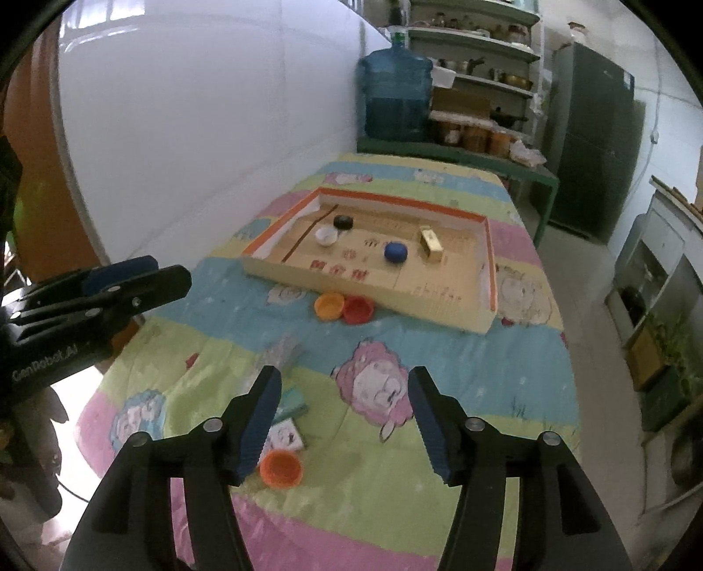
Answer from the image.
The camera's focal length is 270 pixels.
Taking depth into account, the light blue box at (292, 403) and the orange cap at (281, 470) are 5.6 cm apart.
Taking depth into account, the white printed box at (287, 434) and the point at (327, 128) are 77.0 cm apart.
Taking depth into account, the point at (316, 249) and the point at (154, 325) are 23.8 cm apart.
